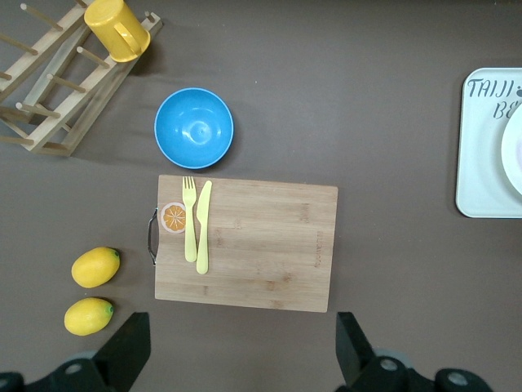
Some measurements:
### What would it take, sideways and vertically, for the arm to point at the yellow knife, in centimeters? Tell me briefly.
Shift 10.3 cm to the left and 0.2 cm up.

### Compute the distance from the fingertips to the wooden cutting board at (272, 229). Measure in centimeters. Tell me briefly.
Estimated at 41.6 cm.

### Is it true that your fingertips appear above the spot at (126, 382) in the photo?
Yes.

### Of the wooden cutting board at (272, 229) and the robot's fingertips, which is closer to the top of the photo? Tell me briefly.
The wooden cutting board at (272, 229) is nearer the top of the photo than the robot's fingertips.

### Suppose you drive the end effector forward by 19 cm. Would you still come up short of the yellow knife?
yes

